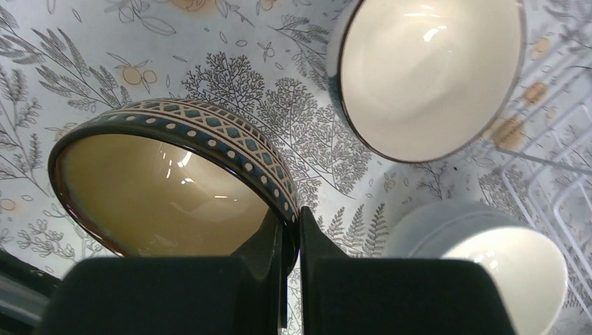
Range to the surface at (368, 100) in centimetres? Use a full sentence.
The surface at (368, 100) lies at roughly 22.1 cm from the camera.

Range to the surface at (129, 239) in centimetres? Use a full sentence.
The surface at (129, 239) lies at roughly 16.1 cm from the camera.

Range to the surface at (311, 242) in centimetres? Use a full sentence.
The surface at (311, 242) lies at roughly 9.4 cm from the camera.

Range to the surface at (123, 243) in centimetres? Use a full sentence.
The surface at (123, 243) lies at roughly 16.0 cm from the camera.

